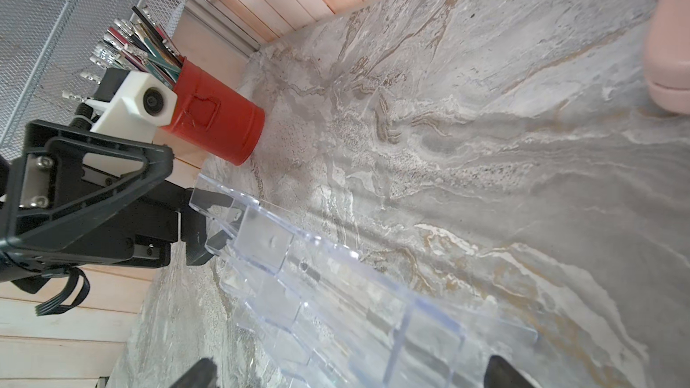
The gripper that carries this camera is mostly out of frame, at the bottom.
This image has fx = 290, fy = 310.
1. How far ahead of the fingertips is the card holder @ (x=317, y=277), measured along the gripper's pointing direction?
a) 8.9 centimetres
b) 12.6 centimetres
b)
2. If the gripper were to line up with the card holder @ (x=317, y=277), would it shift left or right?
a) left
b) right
a)
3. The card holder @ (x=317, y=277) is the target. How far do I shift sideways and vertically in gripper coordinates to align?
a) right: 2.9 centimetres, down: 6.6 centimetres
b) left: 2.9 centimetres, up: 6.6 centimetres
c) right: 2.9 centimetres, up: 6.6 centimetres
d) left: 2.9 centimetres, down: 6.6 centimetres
d)
